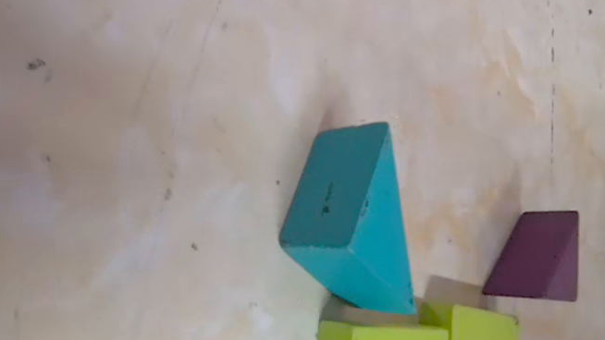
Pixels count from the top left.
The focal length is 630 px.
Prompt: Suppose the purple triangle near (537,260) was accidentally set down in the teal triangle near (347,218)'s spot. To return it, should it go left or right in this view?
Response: right

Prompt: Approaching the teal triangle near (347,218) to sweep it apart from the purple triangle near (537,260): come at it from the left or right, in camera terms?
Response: right

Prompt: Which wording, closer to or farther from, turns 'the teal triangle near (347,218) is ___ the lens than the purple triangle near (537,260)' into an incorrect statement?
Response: farther from

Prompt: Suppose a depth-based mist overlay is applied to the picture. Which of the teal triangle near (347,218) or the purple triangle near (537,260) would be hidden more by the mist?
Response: the purple triangle

